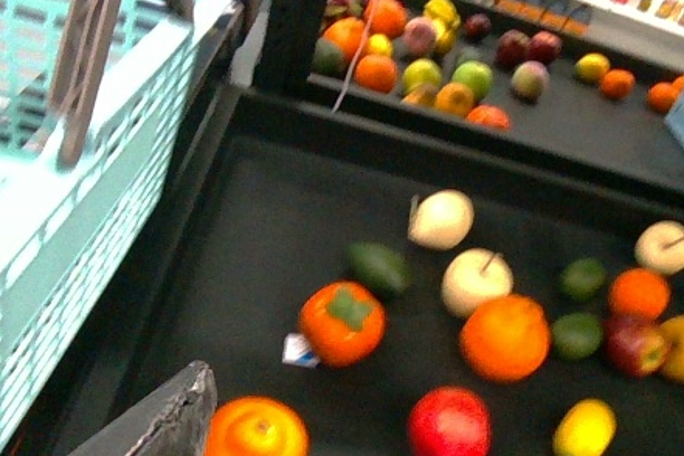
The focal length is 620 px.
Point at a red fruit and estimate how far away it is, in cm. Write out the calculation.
Position in the image: (447, 421)
Edge pixels: (408, 431), (489, 431)
Size in the image = 489 - 408 = 81 px
Real size: about 7.5 cm
Distance = focal length * real size / size in the image = 620 * 7.5 / 81 = 57.4 cm
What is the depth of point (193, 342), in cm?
61.4
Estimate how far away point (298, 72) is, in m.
0.908
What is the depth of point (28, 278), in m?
0.265
